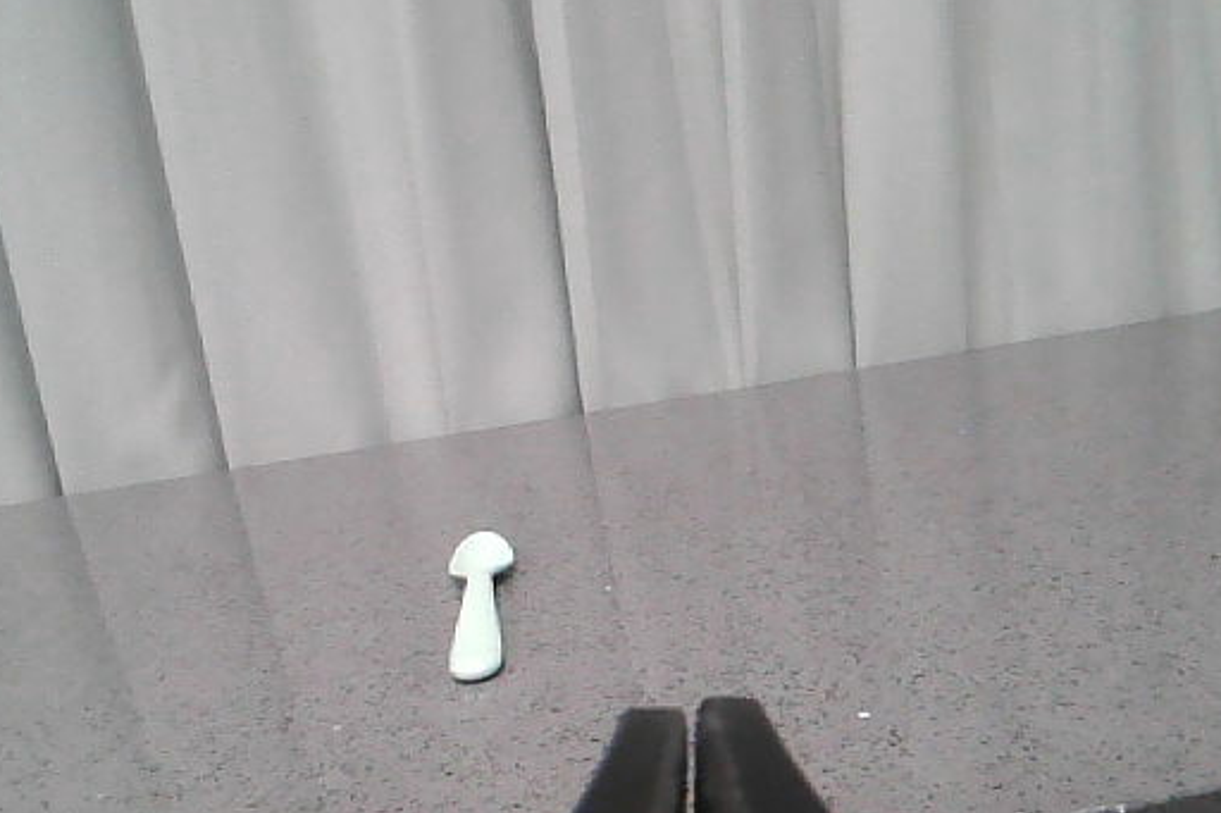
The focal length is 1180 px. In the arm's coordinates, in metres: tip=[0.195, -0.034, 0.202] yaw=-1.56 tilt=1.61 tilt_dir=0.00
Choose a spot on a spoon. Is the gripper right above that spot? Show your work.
Spoon: at (475, 602)
Spot straight below the gripper: below the picture
Error right in the picture ≈ -0.100 m
Error up in the picture ≈ 0.397 m
Picture right, in the arm's axes = (cos(yaw), sin(yaw)) = (cos(-1.56), sin(-1.56)) = (0.011, -1.000)
Picture up, in the arm's axes = (-sin(yaw), cos(yaw)) = (1.000, 0.011)
Move = error right * picture right + error up * picture up = -0.100 * (0.011, -1.000) + 0.397 * (1.000, 0.011) = (0.396, 0.104) m
New position = tip + move = (0.195, -0.034) + (0.396, 0.104) = (0.591, 0.070) m
Distance to move = sqrt(0.396^2 + 0.104^2) = 0.409 m
Lined up (within 0.02 m)? 0.409 >= 0.02, so no
